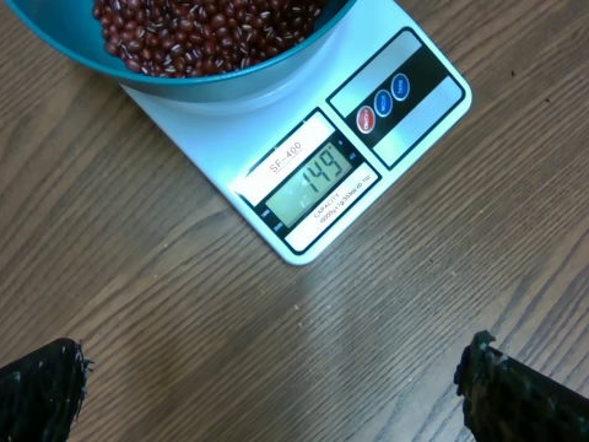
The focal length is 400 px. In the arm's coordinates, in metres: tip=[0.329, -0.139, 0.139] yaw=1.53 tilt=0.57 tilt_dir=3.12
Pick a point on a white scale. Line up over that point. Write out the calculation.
White scale: at (302, 149)
Spot straight below the gripper: (277, 305)
Error right in the picture ≈ 0.013 m
Error up in the picture ≈ 0.090 m
Picture right, in the arm's axes = (cos(yaw), sin(yaw)) = (cos(1.53), sin(1.53)) = (0.041, 0.999)
Picture up, in the arm's axes = (-sin(yaw), cos(yaw)) = (-0.999, 0.041)
Move = error right · picture right + error up · picture up = 0.013 · (0.041, 0.999) + 0.090 · (-0.999, 0.041) = (-0.089, 0.017) m
Target = tip + move = (0.329, -0.139) + (-0.089, 0.017) = (0.240, -0.122) m
Length of the move = √((-0.089)² + 0.017²) = 0.091 m
Lined up before the move (within 0.02 m)? 0.091 ≥ 0.02, so no
